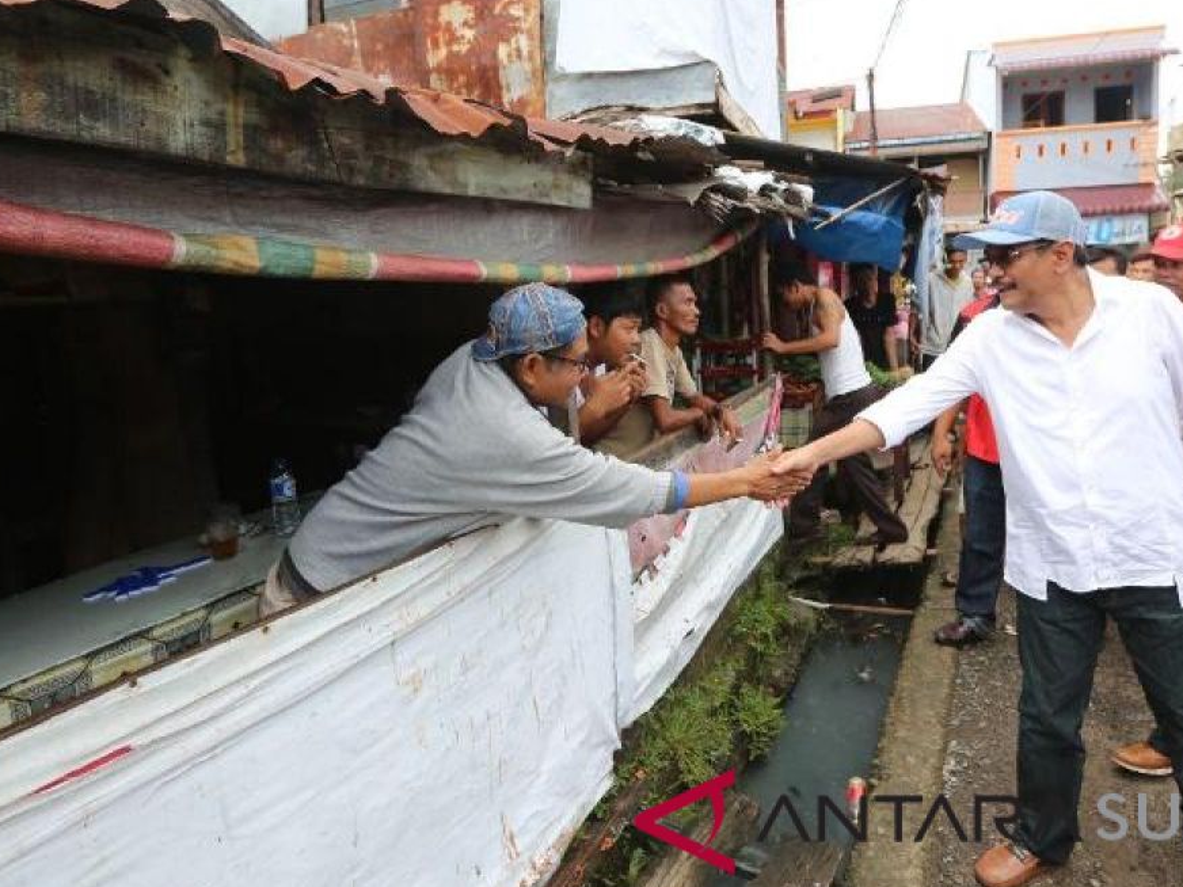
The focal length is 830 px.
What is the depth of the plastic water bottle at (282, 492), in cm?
397.3
